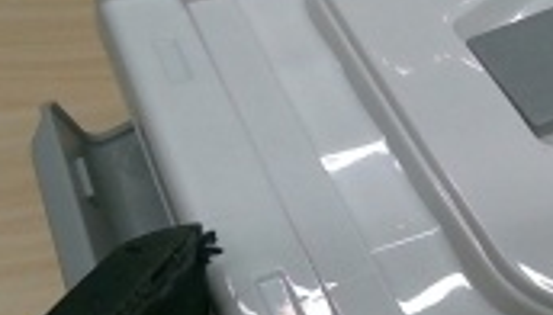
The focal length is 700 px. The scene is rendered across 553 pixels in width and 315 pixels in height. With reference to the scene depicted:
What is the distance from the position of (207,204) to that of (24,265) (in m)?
0.166

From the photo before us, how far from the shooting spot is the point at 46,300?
251 millimetres

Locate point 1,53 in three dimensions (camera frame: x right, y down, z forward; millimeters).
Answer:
(-117, -44, 335)

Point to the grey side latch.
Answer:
(114, 181)

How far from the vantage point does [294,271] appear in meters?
0.105

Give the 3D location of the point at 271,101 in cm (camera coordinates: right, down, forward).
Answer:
(0.0, -1.1, 14.4)

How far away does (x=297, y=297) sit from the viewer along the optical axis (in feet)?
0.330

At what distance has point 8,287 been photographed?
0.836 ft

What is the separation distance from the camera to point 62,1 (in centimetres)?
35.8

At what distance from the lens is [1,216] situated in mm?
275

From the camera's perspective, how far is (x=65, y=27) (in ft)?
1.131

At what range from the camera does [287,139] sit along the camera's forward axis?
0.134 metres

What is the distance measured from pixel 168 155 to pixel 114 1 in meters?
0.057
